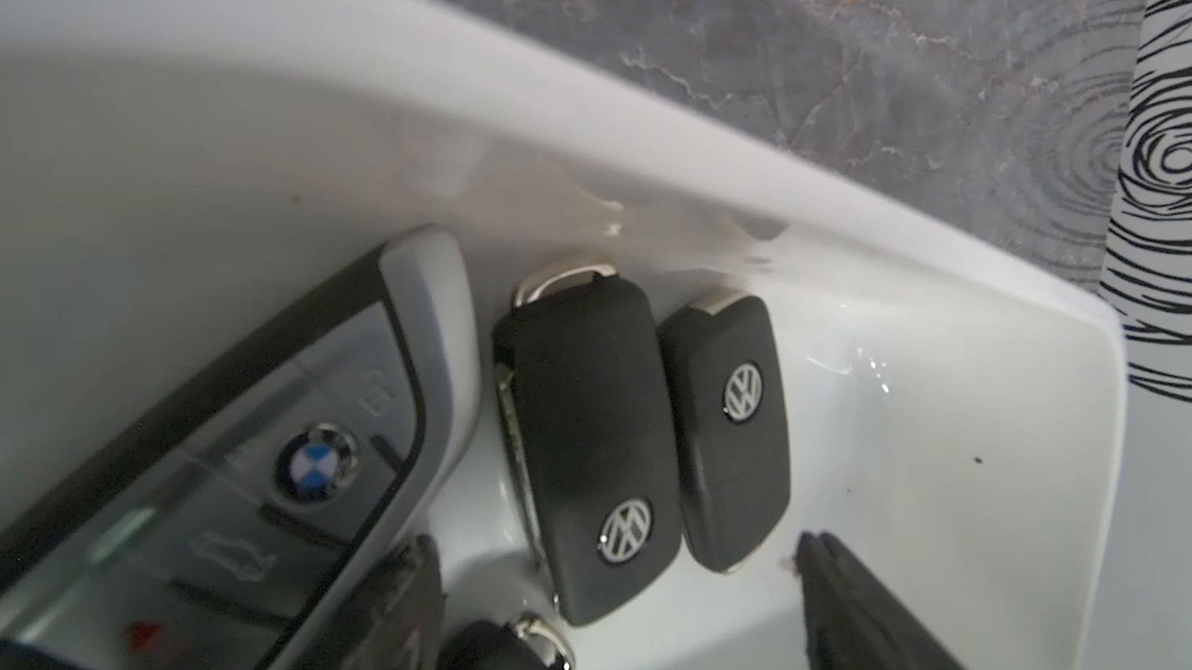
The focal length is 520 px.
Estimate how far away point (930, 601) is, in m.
0.163
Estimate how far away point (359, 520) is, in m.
0.080
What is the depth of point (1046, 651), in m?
0.145
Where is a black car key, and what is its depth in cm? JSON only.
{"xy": [715, 335], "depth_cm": 11.4}
